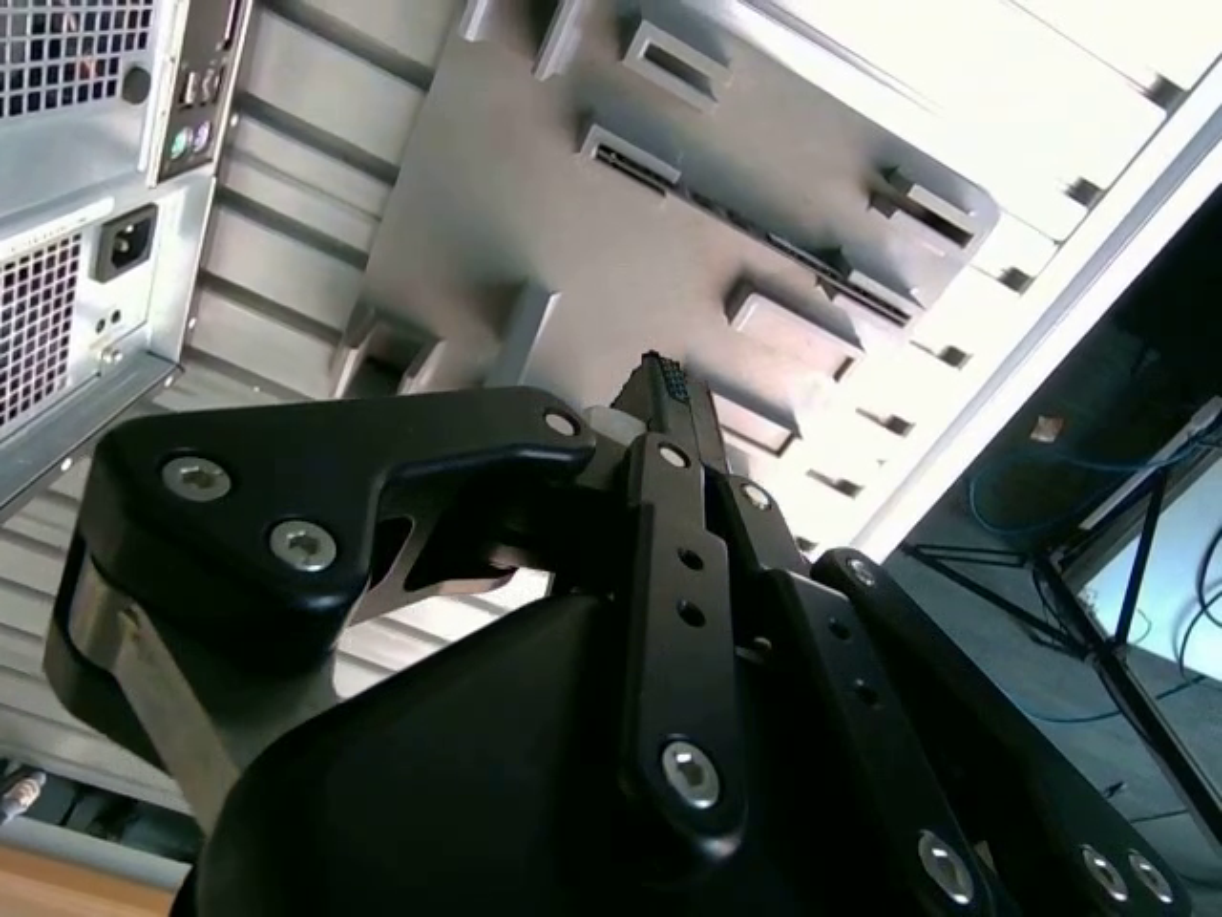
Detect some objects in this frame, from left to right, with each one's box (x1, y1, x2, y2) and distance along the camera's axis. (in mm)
1. computer power supply: [0, 0, 250, 518], 216 mm
2. gray metal plate: [363, 2, 997, 422], 298 mm
3. black metal stand: [901, 468, 1222, 850], 1129 mm

